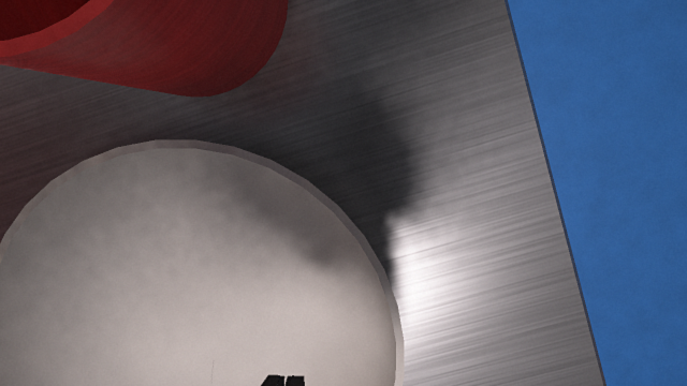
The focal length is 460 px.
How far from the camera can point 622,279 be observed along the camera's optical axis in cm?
102.9

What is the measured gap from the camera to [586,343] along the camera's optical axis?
20.9cm

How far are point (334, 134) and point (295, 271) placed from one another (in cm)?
6.4

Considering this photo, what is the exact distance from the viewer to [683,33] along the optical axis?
95.1 cm

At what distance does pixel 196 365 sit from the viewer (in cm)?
21.6

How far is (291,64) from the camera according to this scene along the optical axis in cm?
19.9

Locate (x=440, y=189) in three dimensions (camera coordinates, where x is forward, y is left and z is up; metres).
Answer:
(0.203, -0.043, 0.002)

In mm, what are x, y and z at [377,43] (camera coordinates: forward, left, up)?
(196, -14, 64)

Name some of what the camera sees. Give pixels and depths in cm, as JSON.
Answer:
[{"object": "bowl", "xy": [191, 278], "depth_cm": 21.1}]

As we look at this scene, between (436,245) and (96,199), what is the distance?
14.5cm

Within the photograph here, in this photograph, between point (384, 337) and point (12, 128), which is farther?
point (12, 128)

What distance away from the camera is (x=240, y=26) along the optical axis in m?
0.147

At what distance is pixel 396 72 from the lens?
0.197 meters

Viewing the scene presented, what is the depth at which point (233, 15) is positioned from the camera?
5.39 inches

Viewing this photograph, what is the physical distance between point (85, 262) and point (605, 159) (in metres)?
1.049

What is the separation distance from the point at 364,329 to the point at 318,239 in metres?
0.042

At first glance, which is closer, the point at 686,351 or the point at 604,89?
the point at 604,89

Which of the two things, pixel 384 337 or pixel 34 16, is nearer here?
pixel 34 16
